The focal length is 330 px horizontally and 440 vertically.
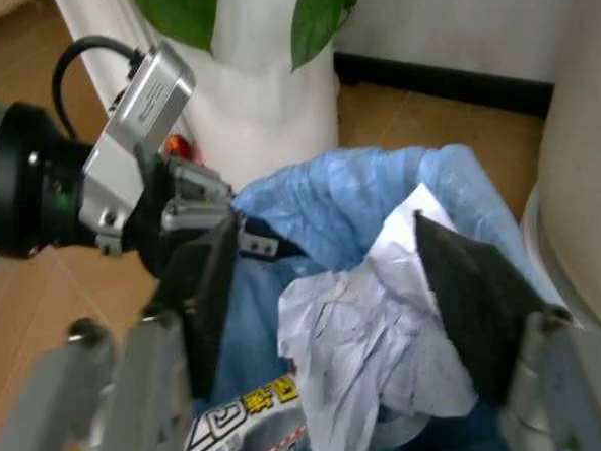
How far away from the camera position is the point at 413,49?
87.7 cm

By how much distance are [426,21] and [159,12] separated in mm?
657

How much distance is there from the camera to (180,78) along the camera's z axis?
27.2 cm

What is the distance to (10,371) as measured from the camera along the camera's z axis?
2.265 ft

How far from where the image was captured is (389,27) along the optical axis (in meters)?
0.889

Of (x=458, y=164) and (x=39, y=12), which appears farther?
(x=39, y=12)

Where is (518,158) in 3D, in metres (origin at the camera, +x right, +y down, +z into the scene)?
(0.469, -0.107, 0.710)

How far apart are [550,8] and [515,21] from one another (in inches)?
2.42

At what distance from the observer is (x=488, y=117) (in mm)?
802

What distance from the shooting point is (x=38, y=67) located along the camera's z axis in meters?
0.867

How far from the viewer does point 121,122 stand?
0.840ft

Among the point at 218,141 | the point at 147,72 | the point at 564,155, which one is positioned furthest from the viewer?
the point at 218,141

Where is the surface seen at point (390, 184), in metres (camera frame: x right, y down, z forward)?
(0.059, -0.020, 0.216)

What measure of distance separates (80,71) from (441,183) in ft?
3.588

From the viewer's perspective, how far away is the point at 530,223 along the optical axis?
47.7 cm

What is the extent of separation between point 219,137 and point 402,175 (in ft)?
1.718

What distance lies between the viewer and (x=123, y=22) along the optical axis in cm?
79.9

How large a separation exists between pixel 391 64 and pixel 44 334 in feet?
3.346

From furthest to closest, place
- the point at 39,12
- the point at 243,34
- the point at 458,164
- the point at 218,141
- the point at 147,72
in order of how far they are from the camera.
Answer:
the point at 39,12 → the point at 218,141 → the point at 243,34 → the point at 147,72 → the point at 458,164

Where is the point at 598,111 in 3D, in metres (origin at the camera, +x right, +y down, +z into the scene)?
(0.281, -0.081, 0.313)

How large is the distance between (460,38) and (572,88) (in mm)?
506

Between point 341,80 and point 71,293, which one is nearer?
point 71,293

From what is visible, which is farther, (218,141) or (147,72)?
(218,141)
